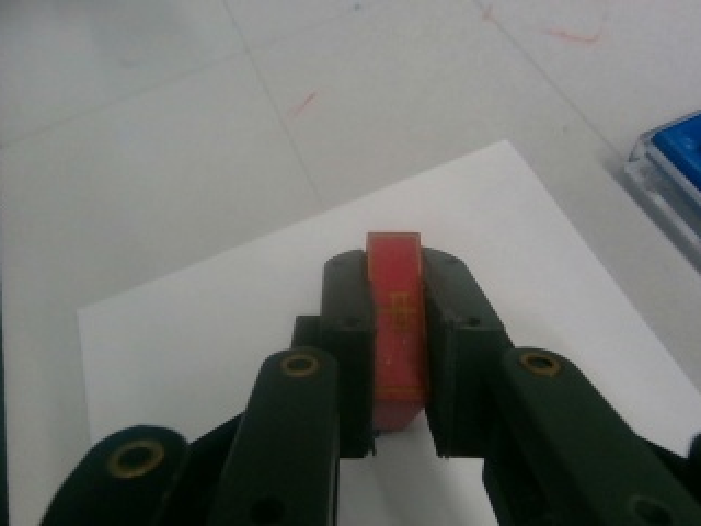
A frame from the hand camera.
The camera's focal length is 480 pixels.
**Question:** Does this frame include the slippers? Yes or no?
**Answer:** no

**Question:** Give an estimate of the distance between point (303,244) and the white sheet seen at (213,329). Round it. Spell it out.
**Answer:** four centimetres

